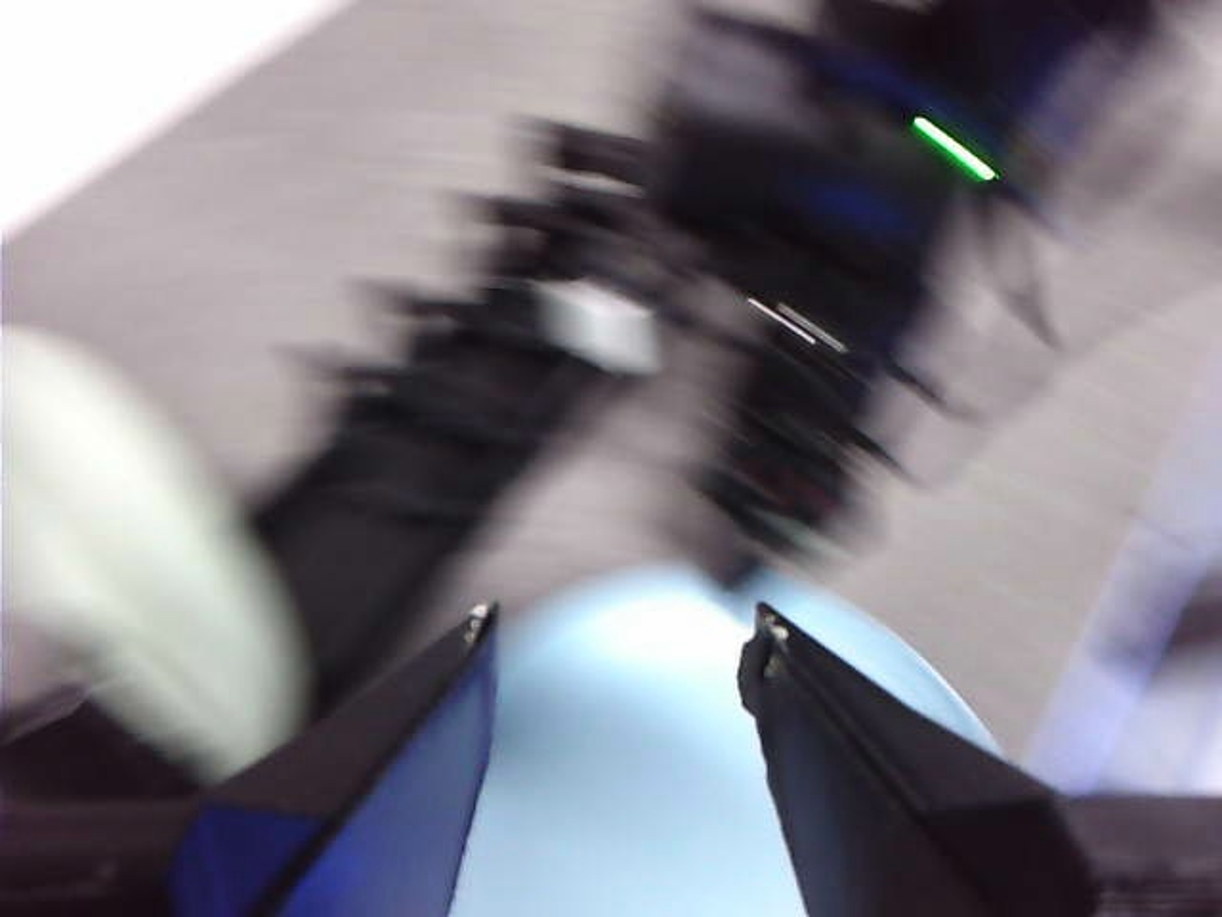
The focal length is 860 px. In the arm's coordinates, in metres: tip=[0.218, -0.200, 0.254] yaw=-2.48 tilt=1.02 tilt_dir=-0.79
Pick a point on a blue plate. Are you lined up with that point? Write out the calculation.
Blue plate: at (667, 765)
Where the gripper would land if it went straight down: below the picture
Error right in the picture ~ -0.029 m
Error up in the picture ~ 0.062 m
Picture right, in the arm's axes = (cos(yaw), sin(yaw)) = (cos(-2.48), sin(-2.48)) = (-0.789, -0.614)
Picture up, in the arm's axes = (-sin(yaw), cos(yaw)) = (0.614, -0.789)
Move = error right * picture right + error up * picture up = -0.029 * (-0.789, -0.614) + 0.062 * (0.614, -0.789) = (0.061, -0.031) m
Goal = tip + move = (0.218, -0.200) + (0.061, -0.031) = (0.279, -0.231) m
Distance to move = sqrt(0.061**2 + (-0.031)**2) = 0.068 m
Lined up (within 0.02 m)? 0.068 >= 0.02, so no
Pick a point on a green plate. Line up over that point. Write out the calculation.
Green plate: at (134, 535)
Where the gripper would land if it went straight down: below the picture
Error right in the picture ~ -0.216 m
Error up in the picture ~ 0.129 m
Picture right, in the arm's axes = (cos(yaw), sin(yaw)) = (cos(-2.48), sin(-2.48)) = (-0.789, -0.614)
Picture up, in the arm's axes = (-sin(yaw), cos(yaw)) = (0.614, -0.789)
Move = error right * picture right + error up * picture up = -0.216 * (-0.789, -0.614) + 0.129 * (0.614, -0.789) = (0.250, 0.031) m
Goal = tip + move = (0.218, -0.200) + (0.250, 0.031) = (0.468, -0.169) m
Distance to move = sqrt(0.250**2 + 0.031**2) = 0.252 m
Lined up to begin with (within 0.02 m)? 0.252 >= 0.02, so no
